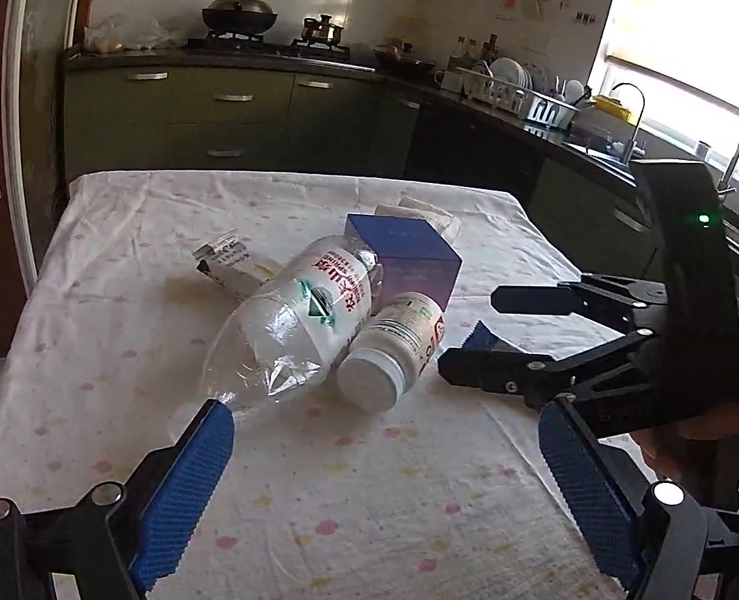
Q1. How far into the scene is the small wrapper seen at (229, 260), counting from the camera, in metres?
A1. 0.310

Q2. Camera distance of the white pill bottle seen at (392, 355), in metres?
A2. 0.247

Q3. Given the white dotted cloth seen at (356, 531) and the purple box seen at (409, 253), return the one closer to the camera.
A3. white dotted cloth

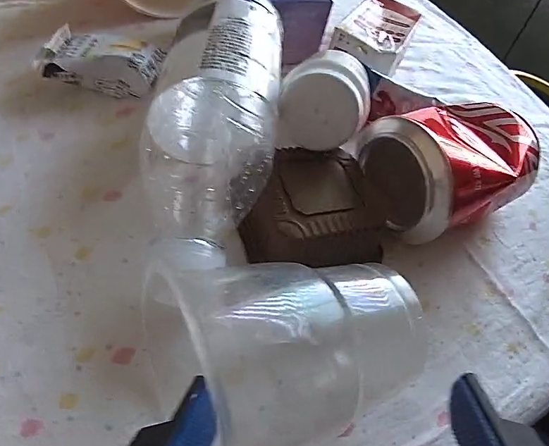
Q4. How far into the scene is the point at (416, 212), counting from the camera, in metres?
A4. 0.218

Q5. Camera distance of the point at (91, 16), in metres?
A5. 0.362

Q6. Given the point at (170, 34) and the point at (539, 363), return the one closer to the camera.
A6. point at (539, 363)

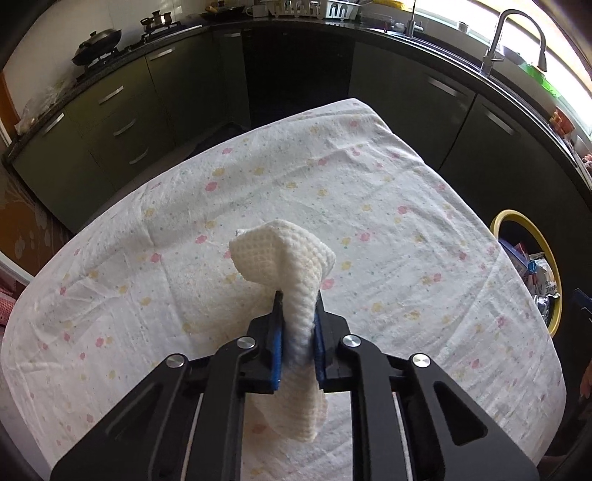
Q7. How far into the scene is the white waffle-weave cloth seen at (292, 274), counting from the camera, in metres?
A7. 0.103

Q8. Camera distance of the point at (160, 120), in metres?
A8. 0.958

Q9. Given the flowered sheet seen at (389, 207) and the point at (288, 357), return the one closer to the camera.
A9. point at (288, 357)

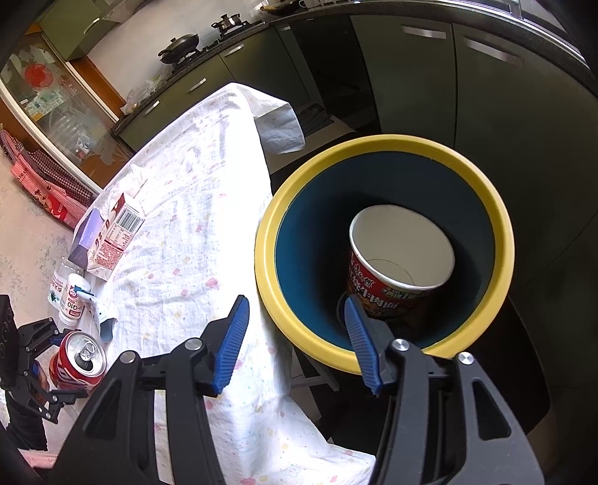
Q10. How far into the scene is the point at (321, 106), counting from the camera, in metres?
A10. 1.337

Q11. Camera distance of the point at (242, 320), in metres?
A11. 0.106

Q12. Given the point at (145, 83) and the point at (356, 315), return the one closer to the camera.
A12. point at (356, 315)

